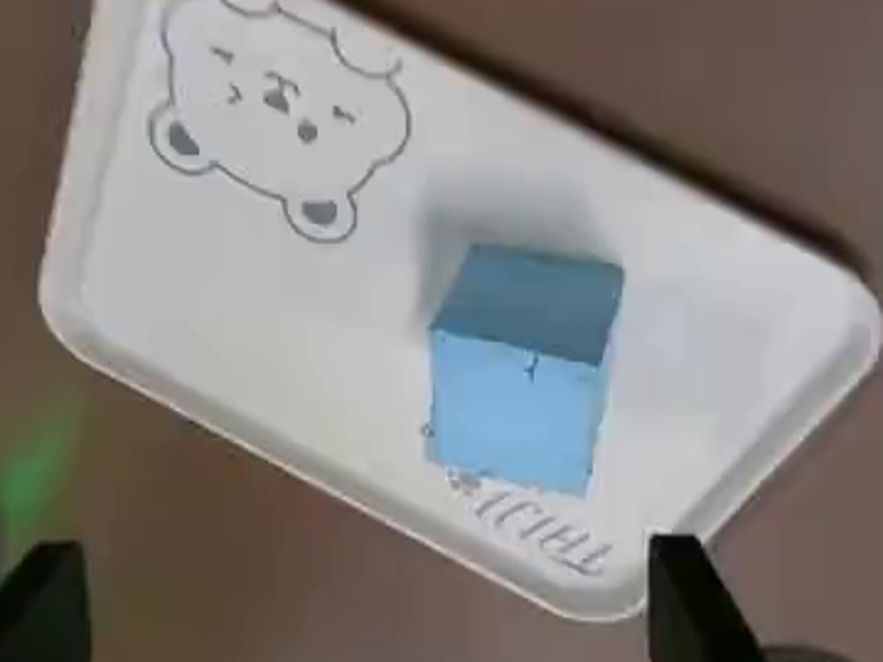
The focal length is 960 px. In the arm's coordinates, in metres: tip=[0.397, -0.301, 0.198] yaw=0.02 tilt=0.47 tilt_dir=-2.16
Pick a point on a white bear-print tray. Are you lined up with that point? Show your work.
White bear-print tray: pixel (286, 173)
Going straight down, the gripper lands at: (569, 90)
Gap right in the image: about -0.109 m
Gap up in the image: about -0.045 m
Image right, in the arm's axes = (cos(yaw), sin(yaw)) = (cos(0.02), sin(0.02)) = (1.000, 0.020)
Image up, in the arm's axes = (-sin(yaw), cos(yaw)) = (-0.020, 1.000)
Move = gap right * image right + gap up * image up = -0.109 * (1.000, 0.020) + (-0.045) * (-0.020, 1.000) = (-0.108, -0.047) m
New position = tip + move = (0.397, -0.301) + (-0.108, -0.047) = (0.289, -0.348) m
Distance to move = sqrt((-0.108)^2 + (-0.047)^2) = 0.118 m
Lined up (within 0.02 m)? 0.118 >= 0.02, so no
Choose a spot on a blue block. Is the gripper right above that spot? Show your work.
Blue block: pixel (520, 333)
Going straight down, the gripper lands at: (569, 90)
Gap right in the image: about -0.005 m
Gap up in the image: about -0.069 m
Image right, in the arm's axes = (cos(yaw), sin(yaw)) = (cos(0.02), sin(0.02)) = (1.000, 0.020)
Image up, in the arm's axes = (-sin(yaw), cos(yaw)) = (-0.020, 1.000)
Move = gap right * image right + gap up * image up = -0.005 * (1.000, 0.020) + (-0.069) * (-0.020, 1.000) = (-0.004, -0.069) m
New position = tip + move = (0.397, -0.301) + (-0.004, -0.069) = (0.393, -0.370) m
Distance to move = sqrt((-0.004)^2 + (-0.069)^2) = 0.069 m
Lined up (within 0.02 m)? 0.069 >= 0.02, so no
